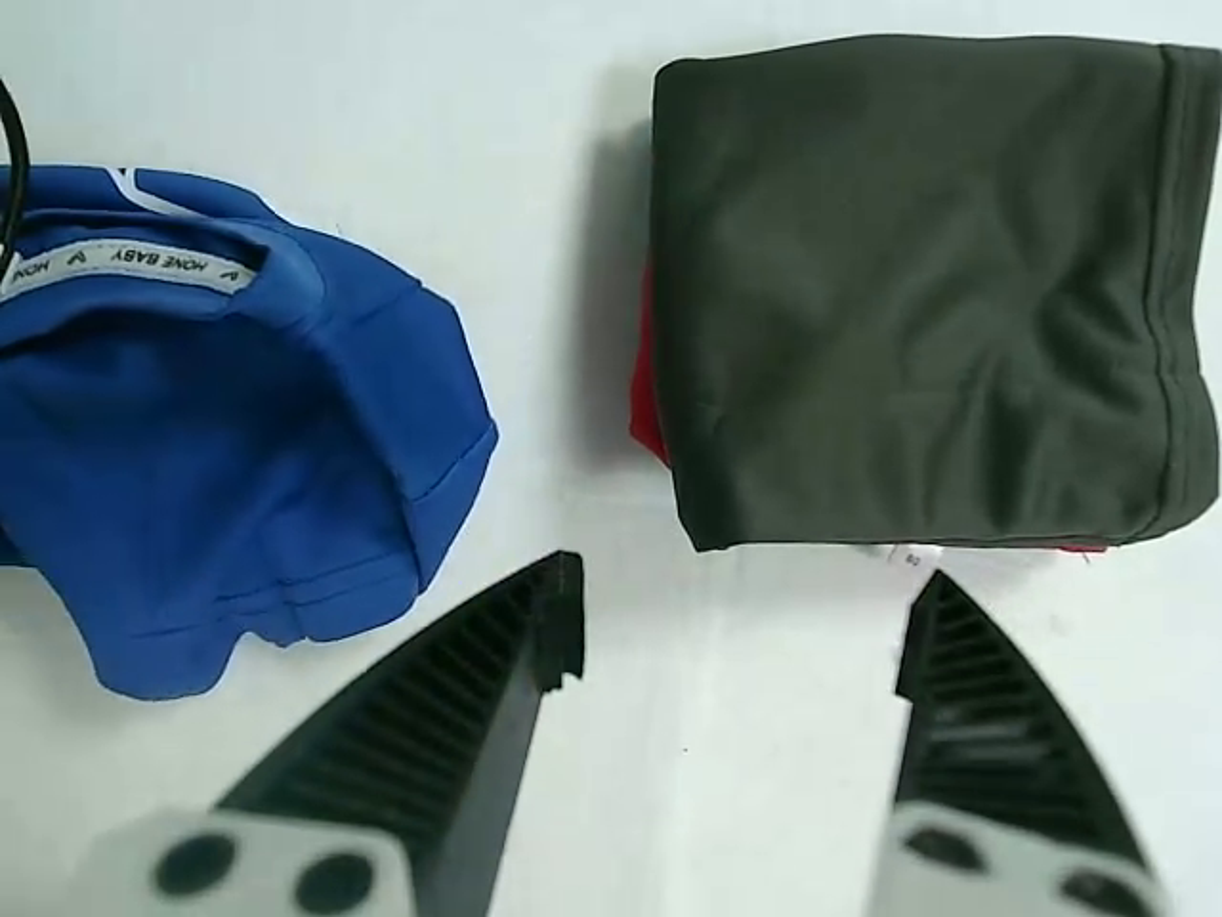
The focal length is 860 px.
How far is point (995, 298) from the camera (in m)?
0.26
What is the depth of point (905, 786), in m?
0.09
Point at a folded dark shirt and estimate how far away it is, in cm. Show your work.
Position in the image: (917, 287)
Endpoints: (935, 36), (937, 543)
Size in pixels = sqrt((937 - 935)^2 + (543 - 36)^2) = 507 px
True size: about 15.1 cm
Depth = focal length * true size / size in pixels = 860 * 15.1 / 507 = 25.6 cm
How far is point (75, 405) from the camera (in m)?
0.23
